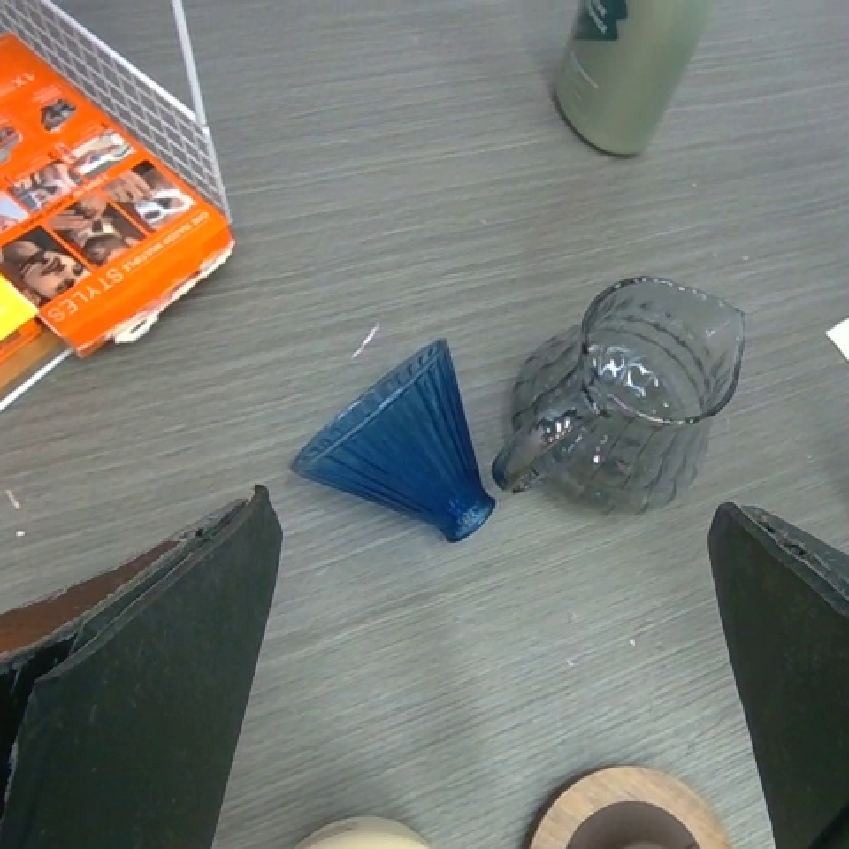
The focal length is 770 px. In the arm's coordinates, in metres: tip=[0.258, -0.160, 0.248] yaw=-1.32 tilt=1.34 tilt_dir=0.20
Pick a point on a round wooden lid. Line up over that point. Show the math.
Round wooden lid: pixel (627, 809)
Going straight down, the gripper lands at: (408, 686)
Gap right in the picture ≈ 0.099 m
Gap up in the picture ≈ -0.052 m
Picture right, in the arm's axes = (cos(yaw), sin(yaw)) = (cos(-1.32), sin(-1.32)) = (0.248, -0.969)
Picture up, in the arm's axes = (-sin(yaw), cos(yaw)) = (0.969, 0.248)
Move = gap right × picture right + gap up × picture up = 0.099 × (0.248, -0.969) + (-0.052) × (0.969, 0.248) = (-0.026, -0.109) m
New position = tip + move = (0.258, -0.160) + (-0.026, -0.109) = (0.232, -0.269) m
Distance to move = √((-0.026)² + (-0.109)²) = 0.112 m
Lined up before moving (within 0.02 m)? 0.112 ≥ 0.02, so no
